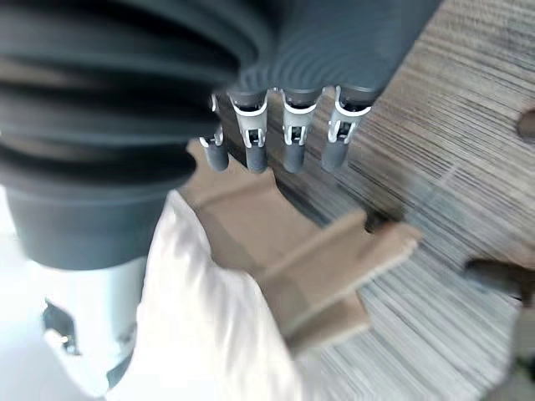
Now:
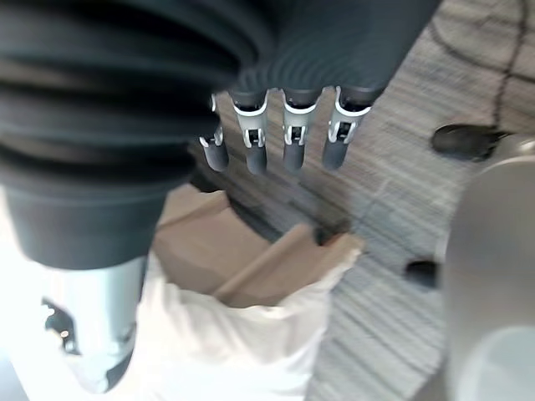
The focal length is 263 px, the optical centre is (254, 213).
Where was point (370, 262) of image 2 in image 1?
[425, 256]
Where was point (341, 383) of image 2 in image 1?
[375, 373]
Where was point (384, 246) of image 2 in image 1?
[443, 240]
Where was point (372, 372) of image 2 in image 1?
[410, 366]
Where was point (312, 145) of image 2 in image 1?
[366, 125]
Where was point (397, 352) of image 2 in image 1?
[442, 350]
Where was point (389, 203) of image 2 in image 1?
[455, 192]
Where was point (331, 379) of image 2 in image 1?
[364, 367]
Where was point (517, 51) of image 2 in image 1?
out of view
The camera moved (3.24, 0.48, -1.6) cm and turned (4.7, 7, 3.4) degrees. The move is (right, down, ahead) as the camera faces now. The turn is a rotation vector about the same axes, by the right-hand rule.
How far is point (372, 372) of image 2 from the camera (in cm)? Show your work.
In image 1: (410, 366)
Lens distortion: small
Corrected for the turn = (410, 366) rotated by (-4.7, -7, -3.4) degrees = (385, 376)
Shift in x = 385 - 372 = 13 px
Pixels from centre = 385 - 254 = 131 px
Depth = (focal length · move right - pixels from centre · move ahead) / shift = (263 · 3.24 - 131 · (-1.6)) / 13 = (852.12 - (-209.6)) / 13 = 1061.72 / 13 = 81.7 cm
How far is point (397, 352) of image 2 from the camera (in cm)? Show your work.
In image 1: (442, 350)
Lens distortion: small
Corrected for the turn = (442, 350) rotated by (-4.7, -7, -3.4) degrees = (412, 356)
Shift in x = 412 - 397 = 15 px
Pixels from centre = 412 - 254 = 158 px
Depth = (focal length · move right - pixels from centre · move ahead) / shift = (263 · 3.24 - 158 · (-1.6)) / 15 = (852.12 - (-252.8)) / 15 = 1104.92 / 15 = 73.7 cm
